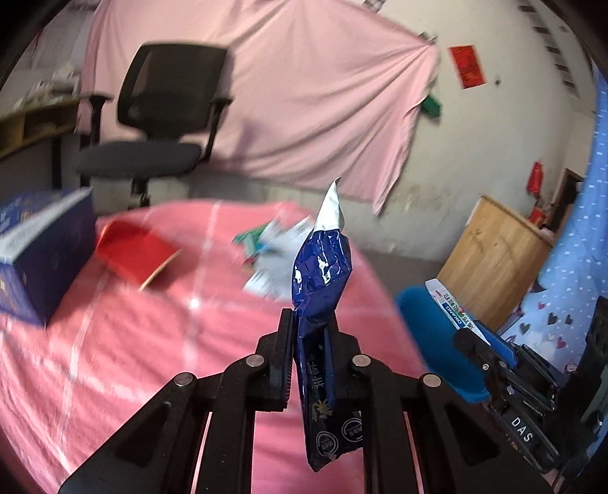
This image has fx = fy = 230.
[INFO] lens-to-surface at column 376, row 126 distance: 108.0 cm
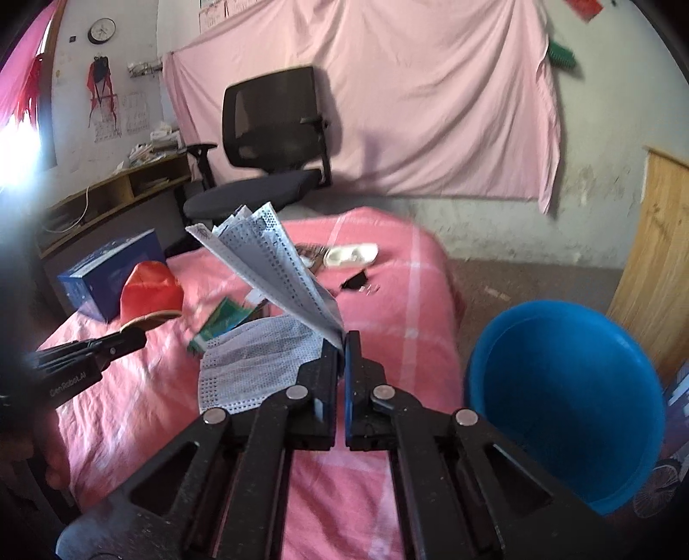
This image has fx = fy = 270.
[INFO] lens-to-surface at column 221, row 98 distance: 104.2 cm
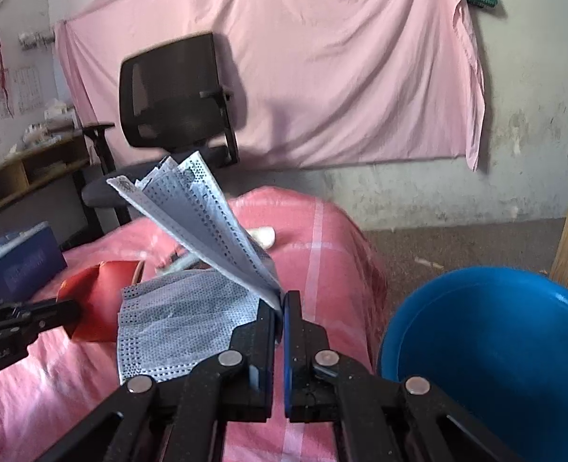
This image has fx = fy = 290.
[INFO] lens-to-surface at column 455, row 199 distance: 117.3 cm
